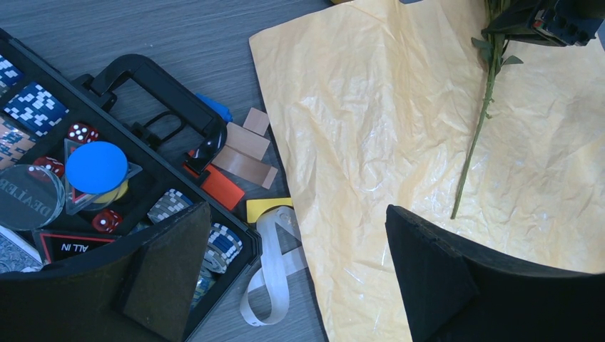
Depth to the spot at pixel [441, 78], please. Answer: About 40.6 centimeters
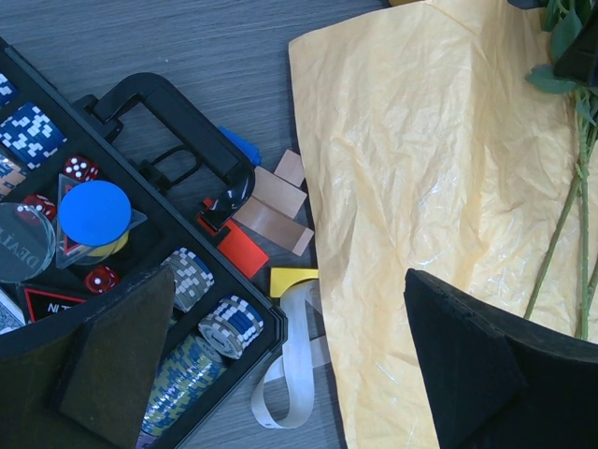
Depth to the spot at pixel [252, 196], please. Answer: About 34.6 centimeters
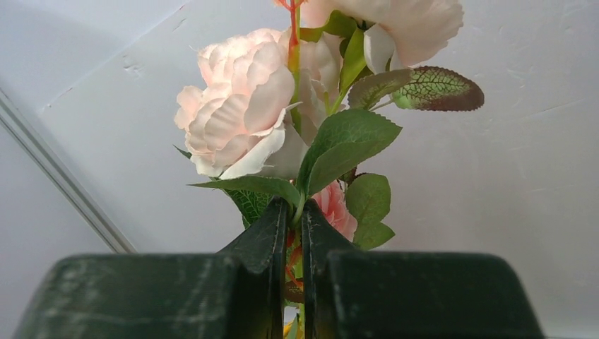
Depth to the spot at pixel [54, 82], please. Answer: About 53.9 centimeters
